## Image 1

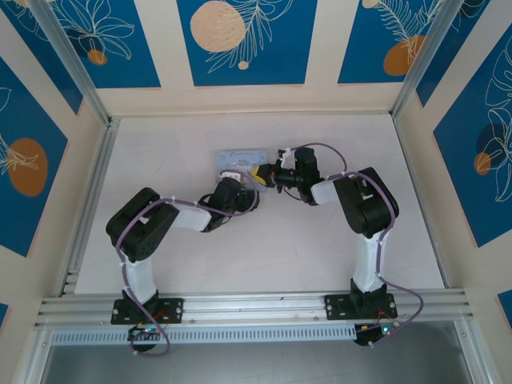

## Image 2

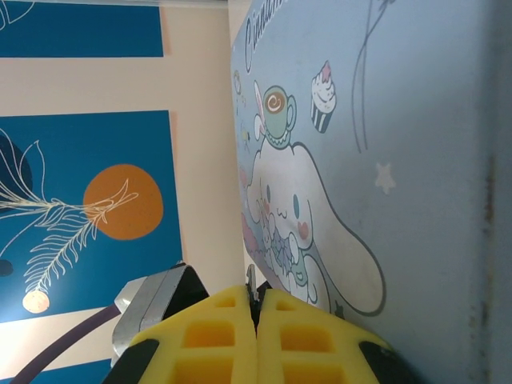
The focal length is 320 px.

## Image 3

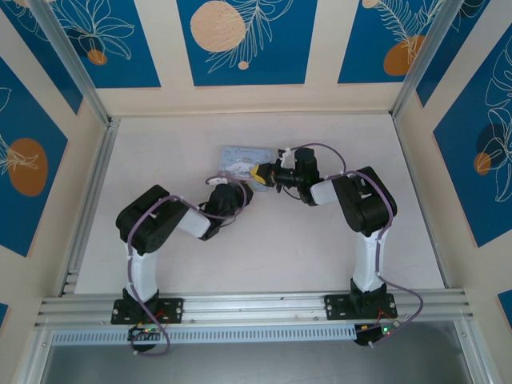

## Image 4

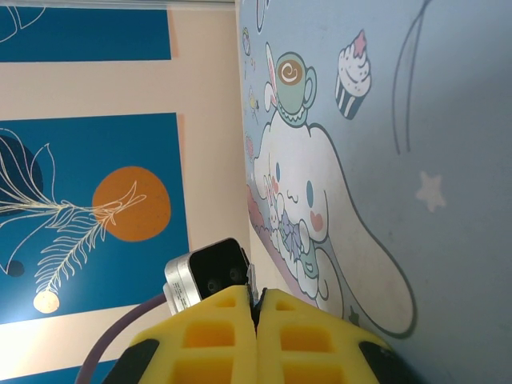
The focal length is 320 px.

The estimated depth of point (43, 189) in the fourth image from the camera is 63.0 centimetres.
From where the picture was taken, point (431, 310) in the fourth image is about 4.9 centimetres away.
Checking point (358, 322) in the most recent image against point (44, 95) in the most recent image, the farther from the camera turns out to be point (44, 95) in the most recent image.
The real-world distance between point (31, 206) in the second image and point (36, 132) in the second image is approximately 14.9 centimetres.
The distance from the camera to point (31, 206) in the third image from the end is 62.4 centimetres.
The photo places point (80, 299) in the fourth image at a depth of 67.2 centimetres.
